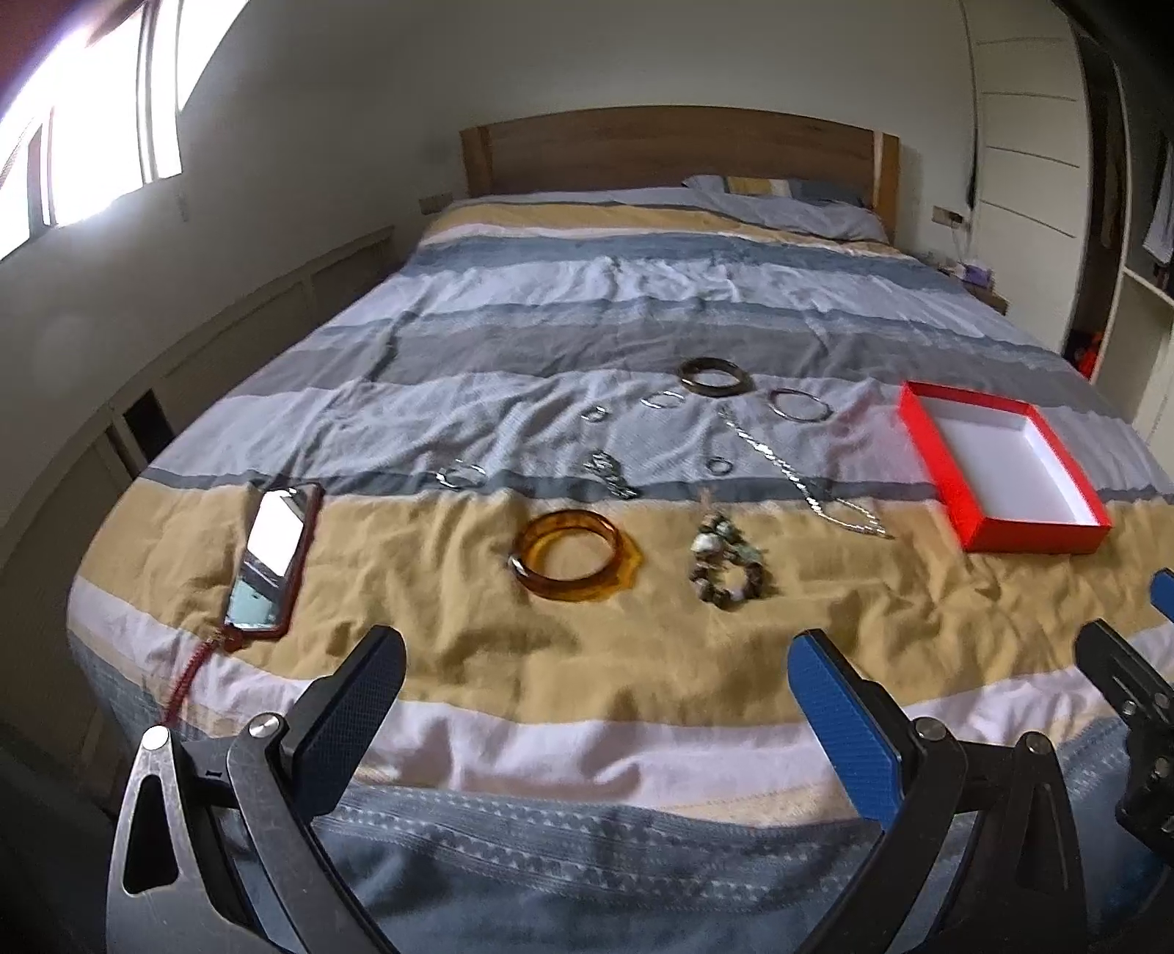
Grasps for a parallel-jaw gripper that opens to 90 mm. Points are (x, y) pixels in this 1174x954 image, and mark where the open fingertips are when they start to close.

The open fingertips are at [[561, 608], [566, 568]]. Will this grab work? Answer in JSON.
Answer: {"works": true}

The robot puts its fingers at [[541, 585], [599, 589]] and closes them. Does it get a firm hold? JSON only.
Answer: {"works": false, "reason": "slips"}

